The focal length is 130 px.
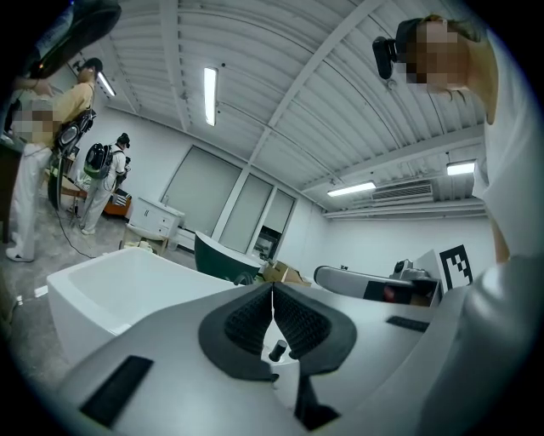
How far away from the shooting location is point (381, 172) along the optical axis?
192.4cm

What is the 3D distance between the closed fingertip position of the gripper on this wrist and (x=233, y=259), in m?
1.902

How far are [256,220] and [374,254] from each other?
10.441 feet

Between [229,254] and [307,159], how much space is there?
97.57 inches

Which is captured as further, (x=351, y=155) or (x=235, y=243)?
(x=235, y=243)

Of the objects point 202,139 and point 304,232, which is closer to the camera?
point 202,139

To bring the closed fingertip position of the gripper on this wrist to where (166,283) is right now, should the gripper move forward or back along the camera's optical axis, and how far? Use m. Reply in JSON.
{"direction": "forward", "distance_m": 0.590}

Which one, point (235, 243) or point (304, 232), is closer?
point (235, 243)

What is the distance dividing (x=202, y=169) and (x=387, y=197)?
4459 millimetres

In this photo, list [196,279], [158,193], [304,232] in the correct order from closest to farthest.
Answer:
1. [196,279]
2. [158,193]
3. [304,232]

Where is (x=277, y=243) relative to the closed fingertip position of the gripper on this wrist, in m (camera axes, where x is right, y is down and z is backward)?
(0.188, 0.671, -3.804)

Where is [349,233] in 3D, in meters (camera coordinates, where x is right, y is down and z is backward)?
(2.308, 0.411, -3.408)

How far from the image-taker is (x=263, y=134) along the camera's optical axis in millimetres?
2127

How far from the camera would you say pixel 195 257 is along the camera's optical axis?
179.5 centimetres

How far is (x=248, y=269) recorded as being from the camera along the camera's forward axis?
78.46 inches

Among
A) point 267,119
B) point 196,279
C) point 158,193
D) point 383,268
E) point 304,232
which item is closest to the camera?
point 196,279

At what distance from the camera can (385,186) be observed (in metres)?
2.118

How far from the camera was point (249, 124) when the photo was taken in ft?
7.125

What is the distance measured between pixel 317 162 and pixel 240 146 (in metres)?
1.986

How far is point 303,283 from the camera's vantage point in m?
2.522

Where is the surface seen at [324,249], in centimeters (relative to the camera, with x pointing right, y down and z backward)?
(177.4, 98.1, -404.5)

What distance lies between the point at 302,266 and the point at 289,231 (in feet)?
4.132

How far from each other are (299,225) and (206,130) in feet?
12.184

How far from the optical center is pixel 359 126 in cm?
138.5

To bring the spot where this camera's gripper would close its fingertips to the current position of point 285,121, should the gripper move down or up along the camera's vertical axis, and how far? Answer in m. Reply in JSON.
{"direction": "up", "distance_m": 1.728}

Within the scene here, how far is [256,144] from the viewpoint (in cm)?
271.7

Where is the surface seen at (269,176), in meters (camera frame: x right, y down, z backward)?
(-0.064, -1.279, -3.685)
